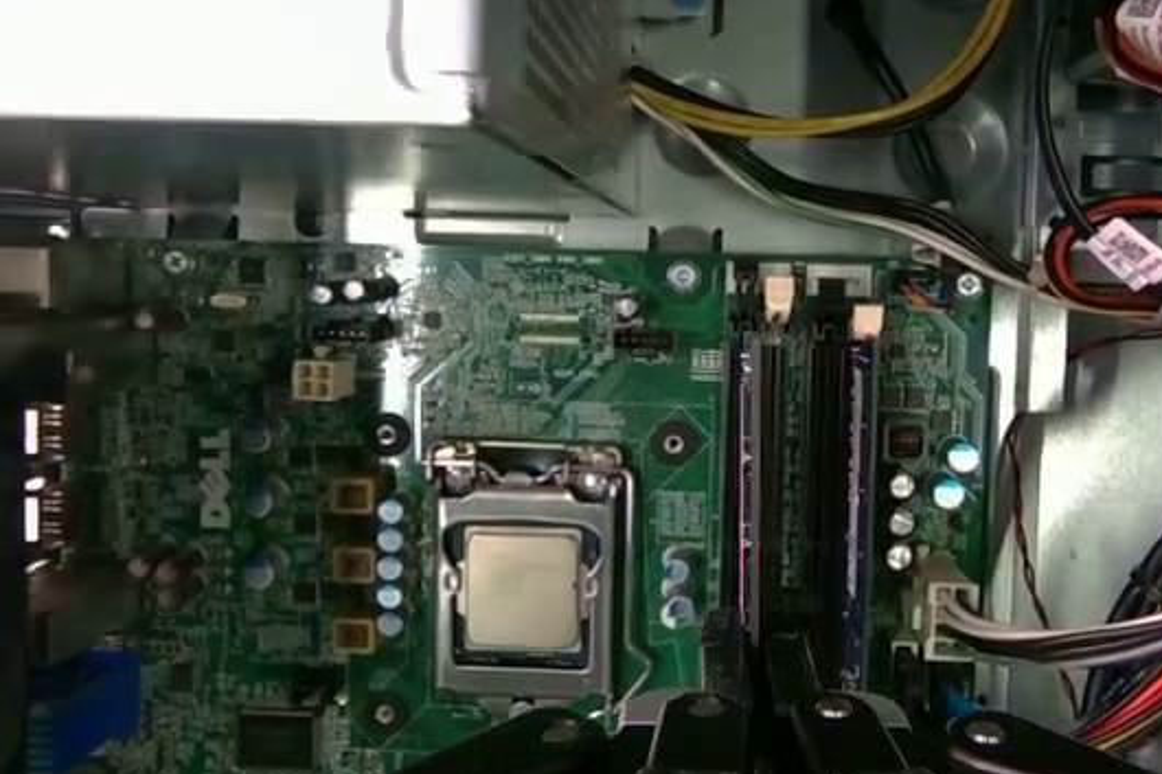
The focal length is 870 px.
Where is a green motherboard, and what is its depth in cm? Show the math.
Pixel: (411, 494)
Opposite edges: (73, 531), (983, 531)
Apparent size = 983 − 73 = 910 px
Actual size ≈ 24.0 cm
Depth = focal length × actual size / apparent size = 870 × 24.0 / 910 = 22.9 cm
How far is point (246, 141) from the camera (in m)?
0.097
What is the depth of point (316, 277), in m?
0.226
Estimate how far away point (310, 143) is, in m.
0.098
